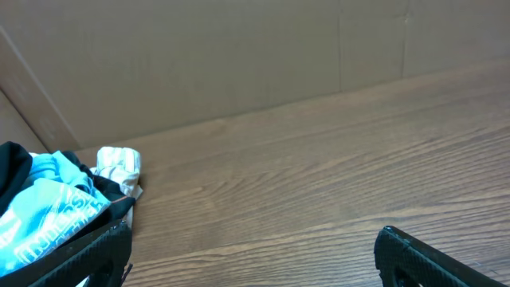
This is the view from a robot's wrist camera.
**Question:** Relative to the gripper, how far over to the left or right is the cyan cloth located at <52, 208>?
A) left 0.197 m
B) right 0.197 m
**Answer:** A

**Question:** Let me know the depth of the cyan cloth located at <52, 208>.
A) 0.410 m
B) 0.248 m
**Answer:** B

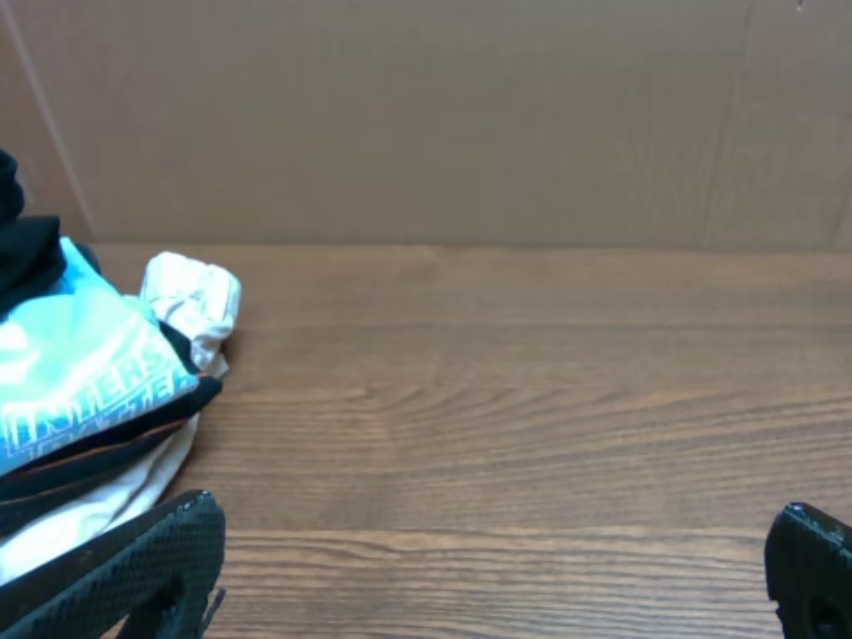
**Question:** Relative to the gripper, how far over to the left or right is the white cloth located at <189, 291>?
A) right 0.210 m
B) left 0.210 m
**Answer:** B

**Question:** Let me know the depth of the white cloth located at <189, 291>.
A) 0.386 m
B) 0.624 m
**Answer:** A

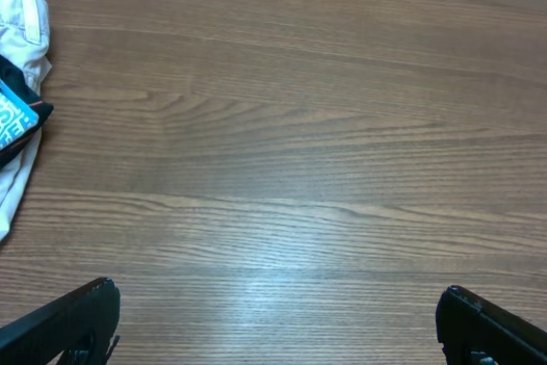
**Question:** Relative to the gripper, how far over to the left or right is the white cloth located at <3, 15>?
A) right 0.257 m
B) left 0.257 m
**Answer:** B

**Question:** Let me know the depth of the white cloth located at <3, 15>.
A) 0.310 m
B) 0.164 m
**Answer:** A

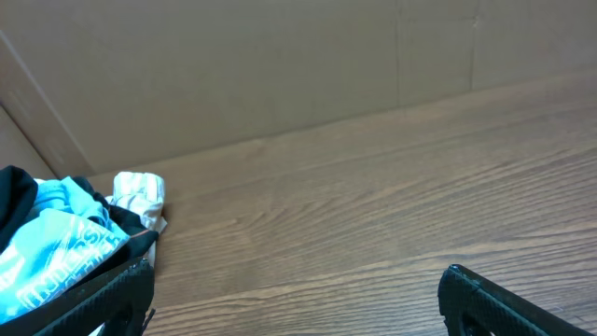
**Question:** Relative to the gripper, how far over to the left or right is the cyan cloth located at <69, 237>?
A) right 0.193 m
B) left 0.193 m
**Answer:** B

**Question:** Let me know the depth of the cyan cloth located at <69, 237>.
A) 0.077 m
B) 0.252 m
C) 0.139 m
D) 0.455 m
**Answer:** B

